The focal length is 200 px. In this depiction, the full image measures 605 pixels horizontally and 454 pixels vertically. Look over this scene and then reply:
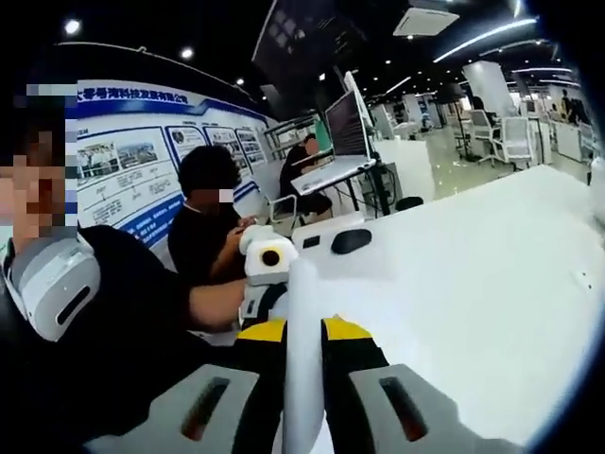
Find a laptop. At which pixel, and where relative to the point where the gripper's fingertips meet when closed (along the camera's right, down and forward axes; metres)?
(341, 143), offset (0.146, -0.410, 0.626)

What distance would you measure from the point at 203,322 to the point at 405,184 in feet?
6.515

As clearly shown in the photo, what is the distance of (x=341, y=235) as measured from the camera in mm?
492

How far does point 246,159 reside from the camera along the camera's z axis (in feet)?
10.852

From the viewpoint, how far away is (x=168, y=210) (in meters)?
1.448

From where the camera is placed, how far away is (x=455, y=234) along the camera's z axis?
33.7cm

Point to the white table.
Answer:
(474, 285)

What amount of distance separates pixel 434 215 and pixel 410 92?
5.775 meters

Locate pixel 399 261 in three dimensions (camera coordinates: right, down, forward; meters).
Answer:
(0.186, 0.062, 0.350)

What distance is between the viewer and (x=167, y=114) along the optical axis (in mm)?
1547

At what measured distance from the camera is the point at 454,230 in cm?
34.8

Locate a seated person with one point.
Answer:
(212, 221)

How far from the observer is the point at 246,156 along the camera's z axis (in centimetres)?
331.6

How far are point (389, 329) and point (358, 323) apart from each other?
0.051m

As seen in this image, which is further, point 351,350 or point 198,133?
point 198,133

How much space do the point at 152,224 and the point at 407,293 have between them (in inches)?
66.01

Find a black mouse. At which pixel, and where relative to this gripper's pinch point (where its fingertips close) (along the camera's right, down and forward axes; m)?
(352,239), offset (0.105, -0.031, 0.340)

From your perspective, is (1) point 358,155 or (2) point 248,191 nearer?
(1) point 358,155

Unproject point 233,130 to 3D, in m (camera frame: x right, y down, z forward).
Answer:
(-1.253, -1.772, 3.070)

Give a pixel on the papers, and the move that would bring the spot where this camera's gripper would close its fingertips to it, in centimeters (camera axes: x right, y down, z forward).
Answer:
(303, 377), offset (-1.1, 1.2, -5.5)

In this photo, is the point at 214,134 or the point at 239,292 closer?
the point at 239,292

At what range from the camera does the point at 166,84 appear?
4.943ft
